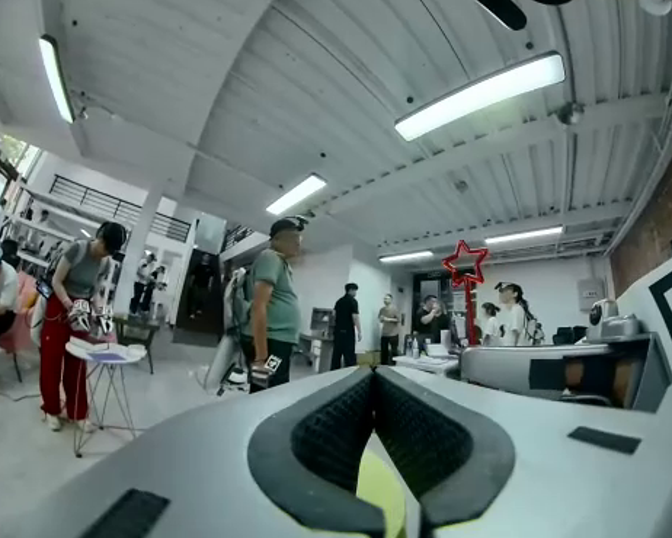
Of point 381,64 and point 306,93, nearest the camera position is point 381,64.
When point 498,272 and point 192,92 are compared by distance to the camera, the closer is point 192,92.
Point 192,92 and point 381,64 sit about 1.85 m from each other.
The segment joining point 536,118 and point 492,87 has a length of 0.98 m.
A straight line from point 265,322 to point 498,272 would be 5.33 m long.
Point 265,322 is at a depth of 1.34 m.
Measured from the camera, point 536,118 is 1.29 m away.
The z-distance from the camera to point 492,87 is 0.94 m.
